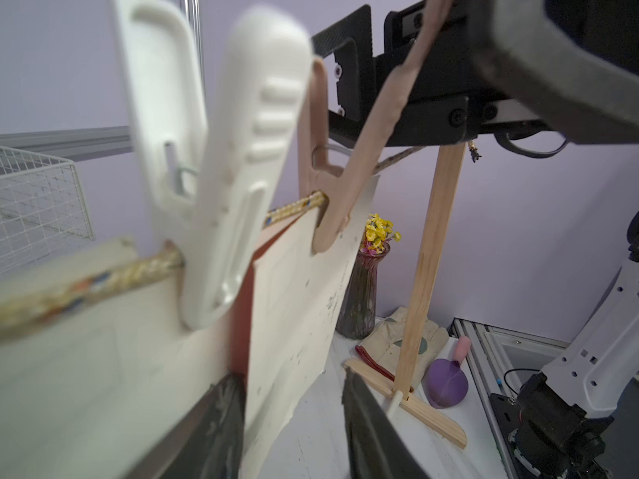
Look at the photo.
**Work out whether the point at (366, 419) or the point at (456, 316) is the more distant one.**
the point at (456, 316)

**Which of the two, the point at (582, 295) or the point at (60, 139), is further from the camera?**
the point at (582, 295)

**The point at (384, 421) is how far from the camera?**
0.075 metres

